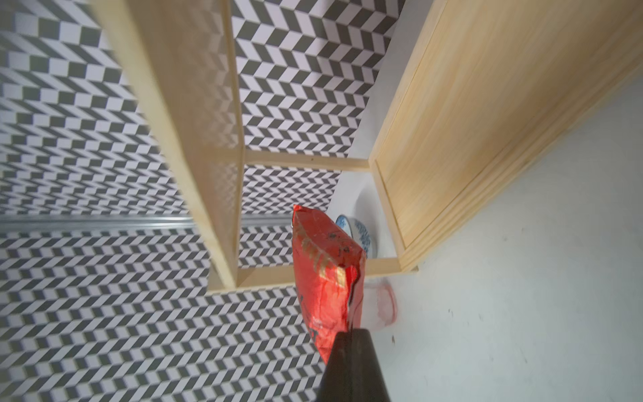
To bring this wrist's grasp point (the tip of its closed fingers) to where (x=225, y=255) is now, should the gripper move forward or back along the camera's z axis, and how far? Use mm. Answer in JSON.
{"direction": "forward", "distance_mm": 78}

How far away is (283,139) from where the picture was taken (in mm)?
501

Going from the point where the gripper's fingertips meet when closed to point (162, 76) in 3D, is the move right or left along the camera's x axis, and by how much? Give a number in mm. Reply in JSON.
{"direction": "left", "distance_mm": 58}

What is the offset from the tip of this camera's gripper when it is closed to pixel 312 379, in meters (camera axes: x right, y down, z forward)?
(-0.007, -0.004, -0.030)

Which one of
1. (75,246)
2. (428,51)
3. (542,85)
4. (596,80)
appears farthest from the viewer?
(75,246)

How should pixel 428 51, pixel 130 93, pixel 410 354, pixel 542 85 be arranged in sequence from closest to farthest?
pixel 542 85, pixel 428 51, pixel 410 354, pixel 130 93

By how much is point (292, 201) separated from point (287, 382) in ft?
1.549

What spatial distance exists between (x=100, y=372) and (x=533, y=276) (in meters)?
0.796

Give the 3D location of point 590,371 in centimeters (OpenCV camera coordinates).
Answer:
(14.7, 8.7, 12.8)

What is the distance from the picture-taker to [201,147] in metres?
0.115

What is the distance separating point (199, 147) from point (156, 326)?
0.660 m

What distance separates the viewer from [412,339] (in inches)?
10.82

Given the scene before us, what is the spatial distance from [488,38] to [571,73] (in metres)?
0.067

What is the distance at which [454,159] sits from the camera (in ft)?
0.626

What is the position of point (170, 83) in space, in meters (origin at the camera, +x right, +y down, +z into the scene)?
(-0.059, -0.042, 0.080)

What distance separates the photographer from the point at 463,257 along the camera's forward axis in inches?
8.17

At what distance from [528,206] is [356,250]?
0.141 meters

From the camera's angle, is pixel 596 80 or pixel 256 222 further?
pixel 256 222

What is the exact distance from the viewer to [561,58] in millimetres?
123

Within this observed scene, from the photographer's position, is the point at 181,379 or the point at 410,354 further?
the point at 181,379

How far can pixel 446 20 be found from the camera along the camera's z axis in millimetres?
197

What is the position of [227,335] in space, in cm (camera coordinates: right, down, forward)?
(-28.7, 31.4, 59.8)

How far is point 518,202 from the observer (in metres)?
0.164

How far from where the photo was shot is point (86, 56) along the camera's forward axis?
1.076 ft

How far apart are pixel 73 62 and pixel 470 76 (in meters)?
0.525

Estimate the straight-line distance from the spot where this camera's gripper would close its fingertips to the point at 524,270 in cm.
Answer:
15.0
